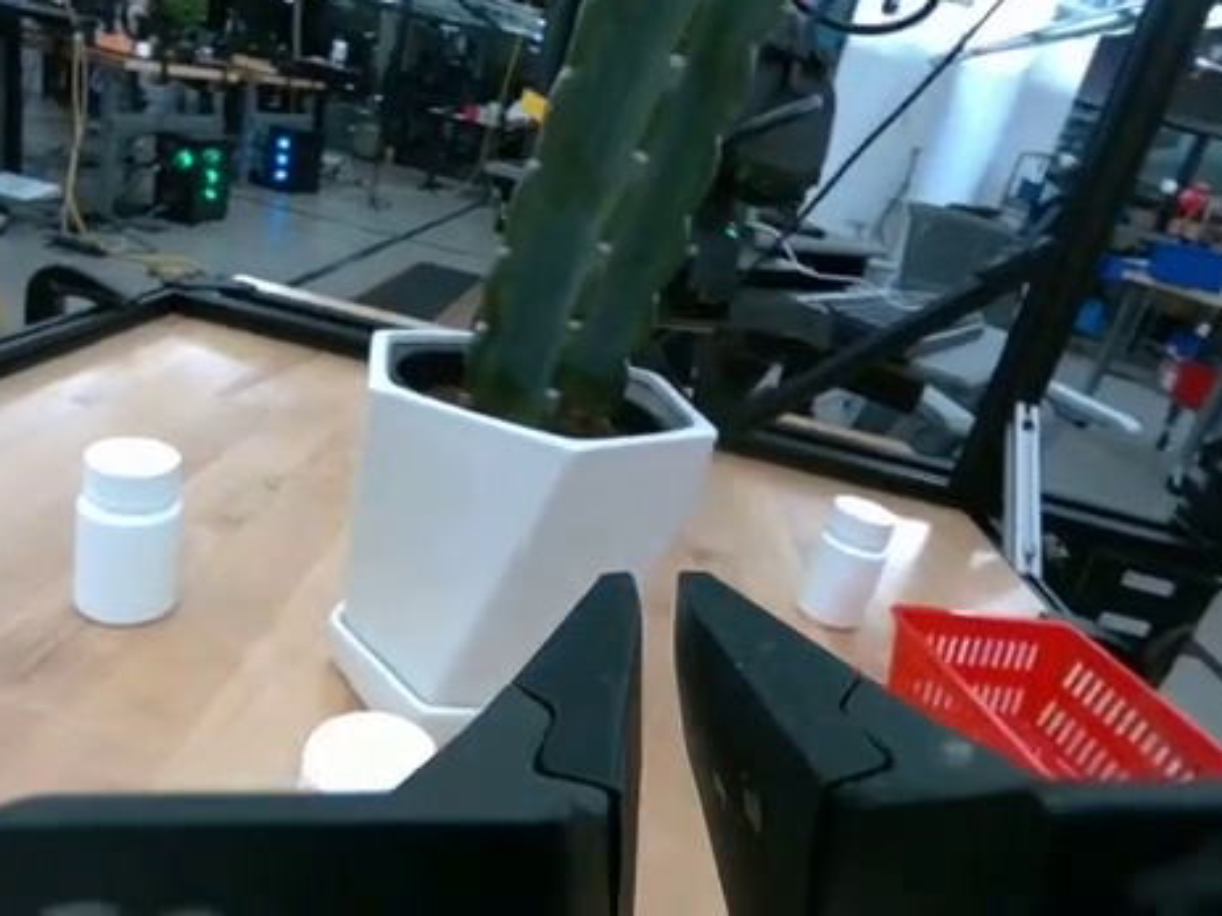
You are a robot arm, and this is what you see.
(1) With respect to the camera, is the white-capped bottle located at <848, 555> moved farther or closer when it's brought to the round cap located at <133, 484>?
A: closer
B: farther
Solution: A
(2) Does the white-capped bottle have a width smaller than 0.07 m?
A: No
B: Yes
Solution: B
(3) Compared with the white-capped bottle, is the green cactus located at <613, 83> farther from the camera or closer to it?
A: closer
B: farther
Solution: A
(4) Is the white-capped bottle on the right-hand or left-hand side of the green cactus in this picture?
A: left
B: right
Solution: B
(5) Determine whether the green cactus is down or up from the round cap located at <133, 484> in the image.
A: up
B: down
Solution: A
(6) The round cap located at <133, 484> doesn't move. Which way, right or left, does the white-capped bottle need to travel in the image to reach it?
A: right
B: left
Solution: B
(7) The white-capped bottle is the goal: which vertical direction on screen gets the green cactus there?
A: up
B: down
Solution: B
